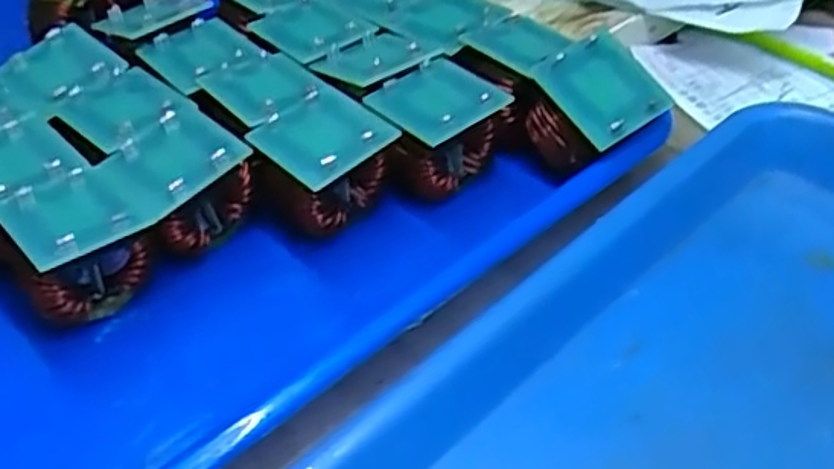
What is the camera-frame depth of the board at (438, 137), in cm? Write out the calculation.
Edge pixels: (394, 160), (513, 97)
Physical size across the view: about 5.9 cm
Size in pixels = sqrt((513 - 394)^2 + (160 - 97)^2) = 135 px
Focal length: about 850 px
Distance from the camera = focal length * physical size / size in pixels = 850 * 5.9 / 135 = 37.1 cm
